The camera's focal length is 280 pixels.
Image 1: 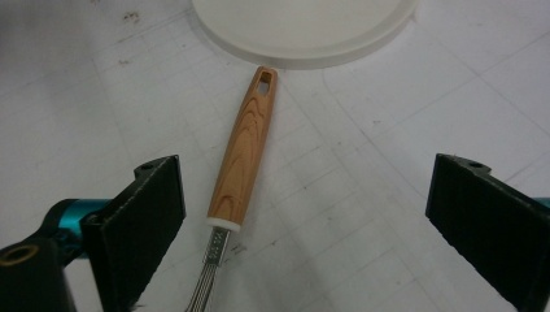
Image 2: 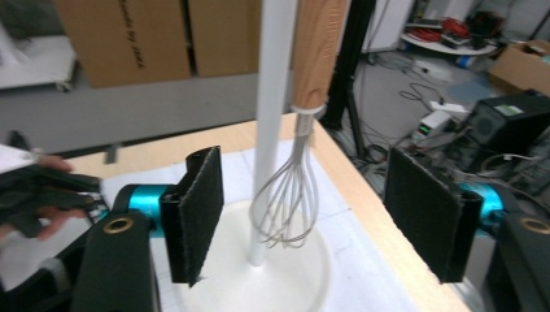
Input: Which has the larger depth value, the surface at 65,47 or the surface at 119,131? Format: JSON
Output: {"value": "surface at 65,47"}
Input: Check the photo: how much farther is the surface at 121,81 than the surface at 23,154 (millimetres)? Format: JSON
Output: {"value_mm": 1484}
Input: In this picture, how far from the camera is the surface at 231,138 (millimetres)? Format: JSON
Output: {"value_mm": 593}
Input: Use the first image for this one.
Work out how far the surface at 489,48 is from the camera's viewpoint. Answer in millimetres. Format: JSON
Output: {"value_mm": 203}
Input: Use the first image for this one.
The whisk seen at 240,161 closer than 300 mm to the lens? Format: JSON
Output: {"value": true}
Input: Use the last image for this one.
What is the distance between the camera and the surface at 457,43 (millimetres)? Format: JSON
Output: {"value_mm": 2165}
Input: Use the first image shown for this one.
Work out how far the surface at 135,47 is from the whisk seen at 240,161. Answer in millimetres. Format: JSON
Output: {"value_mm": 158}
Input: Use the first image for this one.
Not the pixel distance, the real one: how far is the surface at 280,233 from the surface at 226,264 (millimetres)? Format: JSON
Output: {"value_mm": 36}
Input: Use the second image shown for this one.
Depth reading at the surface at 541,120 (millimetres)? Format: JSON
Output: {"value_mm": 1261}
